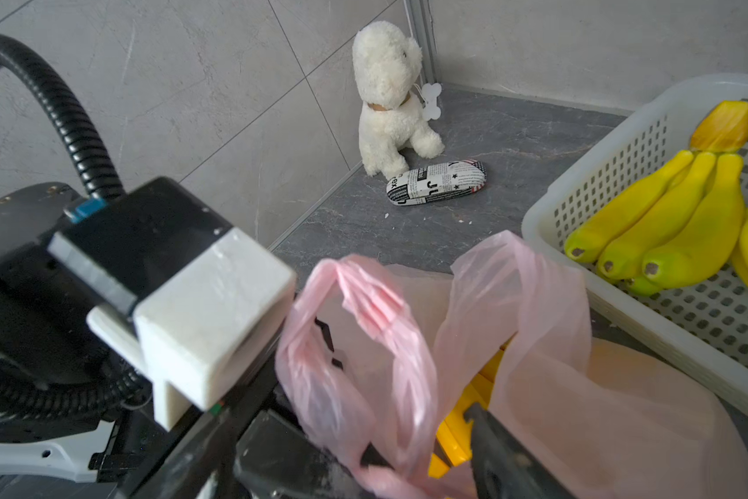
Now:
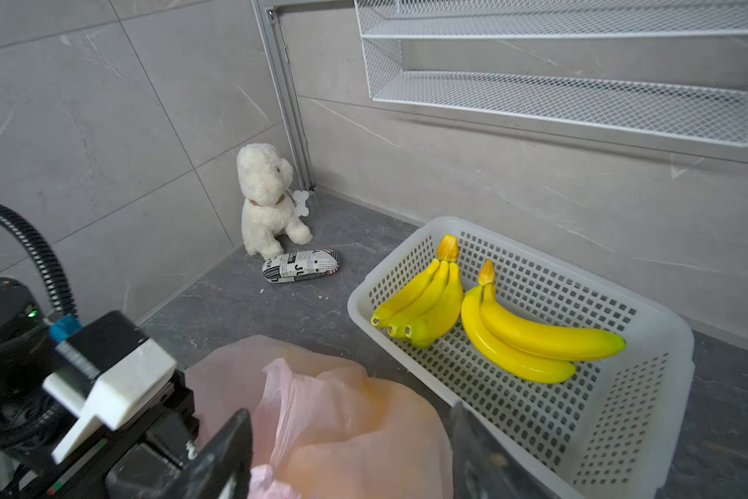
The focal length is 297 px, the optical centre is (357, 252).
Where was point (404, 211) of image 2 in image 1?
[584, 96]
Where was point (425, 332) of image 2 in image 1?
[686, 273]
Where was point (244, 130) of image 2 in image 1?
[357, 16]
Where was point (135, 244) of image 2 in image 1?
[258, 170]
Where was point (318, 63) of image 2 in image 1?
out of view
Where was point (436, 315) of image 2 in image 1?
[701, 245]
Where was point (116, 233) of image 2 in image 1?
[241, 159]
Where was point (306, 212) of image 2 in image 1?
[437, 114]
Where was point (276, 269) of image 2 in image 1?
[404, 188]
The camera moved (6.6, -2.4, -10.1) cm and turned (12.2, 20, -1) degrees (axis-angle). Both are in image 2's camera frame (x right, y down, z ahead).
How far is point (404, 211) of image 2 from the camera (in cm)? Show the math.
Match in image 1: (584, 96)
Lens distortion: small, but non-square pixels can throw off triangulation
Estimated depth ≈ 73.6 cm
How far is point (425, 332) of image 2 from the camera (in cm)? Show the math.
Match in image 1: (686, 273)
Lens distortion: small
With the camera's turn undone = (686, 273) rotated by (-12.2, -20, 1) degrees = (520, 329)
Parallax in x = 520 - 425 = 95 px
Pixels from centre = 520 - 357 = 163 px
Depth = (focal length * move right - pixels from centre * move ahead) / parallax = (297 * 6.6 - 163 * (-10.1)) / 95 = (1960.2 - (-1646.3)) / 95 = 3606.5 / 95 = 38.0 cm
